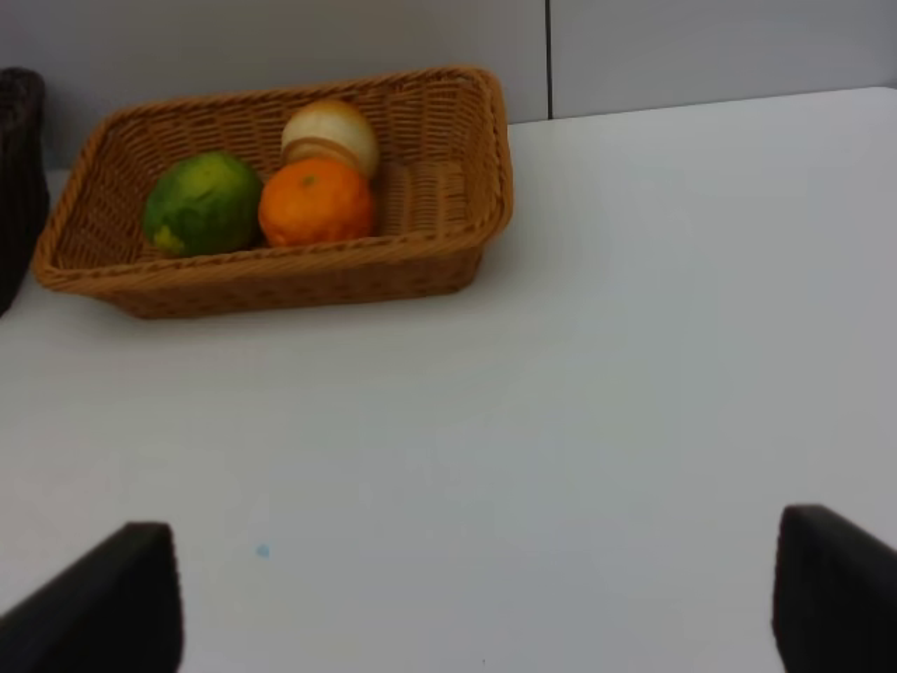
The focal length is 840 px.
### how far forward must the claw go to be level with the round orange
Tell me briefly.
Roughly 425 millimeters.

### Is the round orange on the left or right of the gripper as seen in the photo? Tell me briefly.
That's left.

